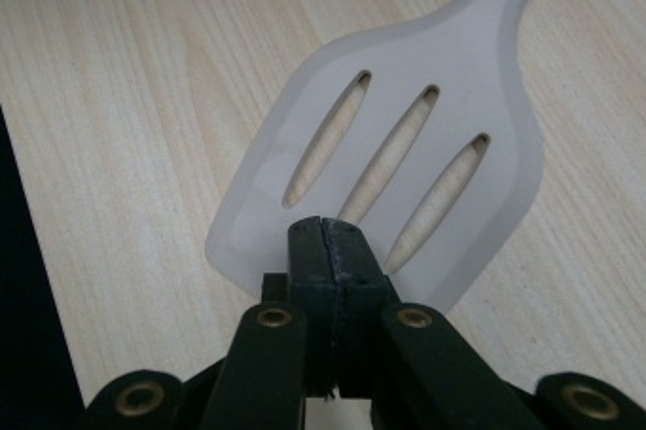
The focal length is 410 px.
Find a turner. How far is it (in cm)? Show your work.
Location: (434, 197)
Endpoints: (245, 155), (540, 155)
Apparent size = 540 - 245 = 295 px
Physical size ≈ 8.6 cm
Distance = focal length * physical size / apparent size = 410 * 8.6 / 295 = 12.0 cm
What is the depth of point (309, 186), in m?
0.124
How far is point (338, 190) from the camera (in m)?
0.121
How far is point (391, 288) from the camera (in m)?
0.082
